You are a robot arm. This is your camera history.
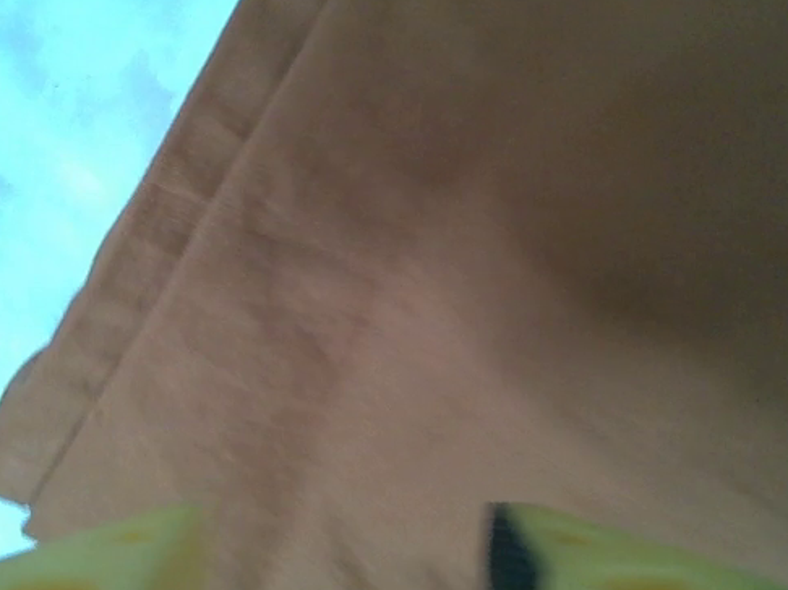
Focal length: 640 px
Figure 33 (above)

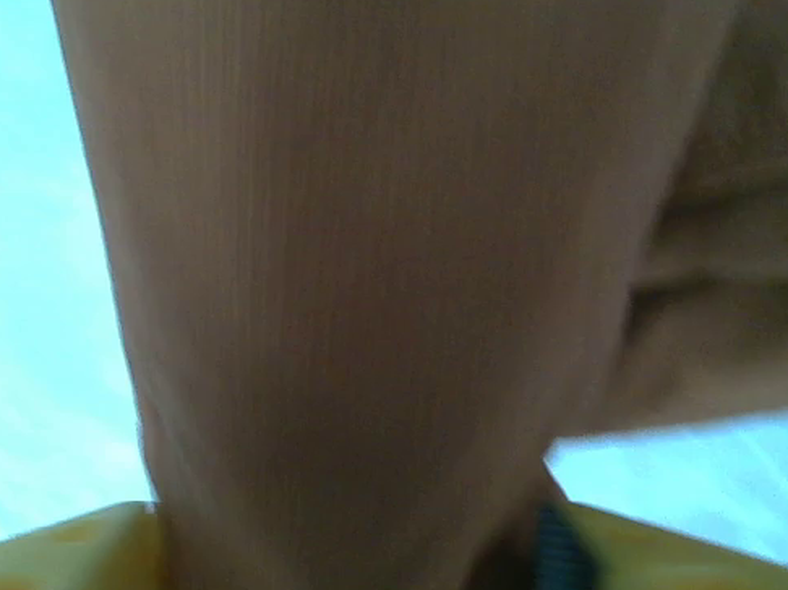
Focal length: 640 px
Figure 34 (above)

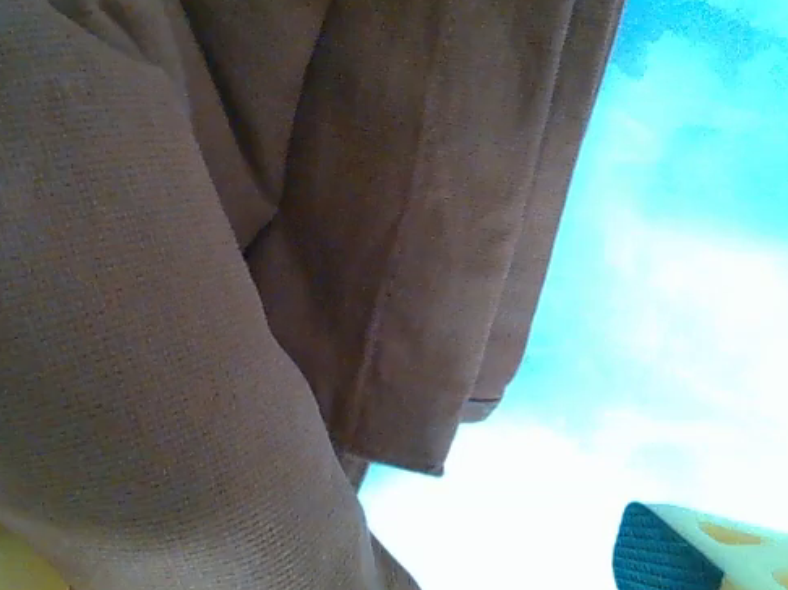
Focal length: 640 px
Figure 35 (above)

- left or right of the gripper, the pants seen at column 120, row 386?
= left
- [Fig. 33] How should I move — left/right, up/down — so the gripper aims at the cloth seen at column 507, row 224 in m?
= right by 0.036, up by 0.024
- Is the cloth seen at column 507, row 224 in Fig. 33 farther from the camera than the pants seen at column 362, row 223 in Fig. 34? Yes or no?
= yes
